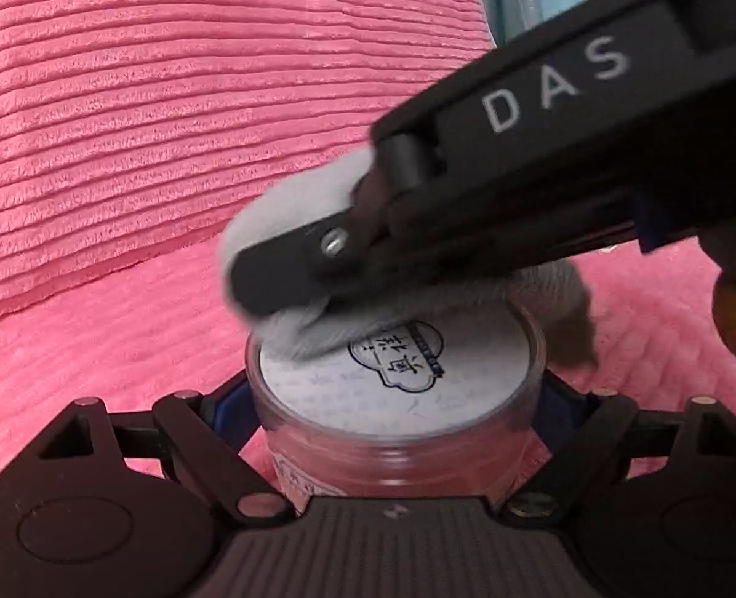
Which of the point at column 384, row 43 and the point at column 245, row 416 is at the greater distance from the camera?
the point at column 384, row 43
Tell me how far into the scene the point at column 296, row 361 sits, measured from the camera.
117 millimeters
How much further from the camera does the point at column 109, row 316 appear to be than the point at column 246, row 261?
198 millimeters
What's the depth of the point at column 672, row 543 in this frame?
46 millimeters
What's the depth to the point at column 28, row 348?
270 millimeters
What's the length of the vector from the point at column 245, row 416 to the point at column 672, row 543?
105 millimeters
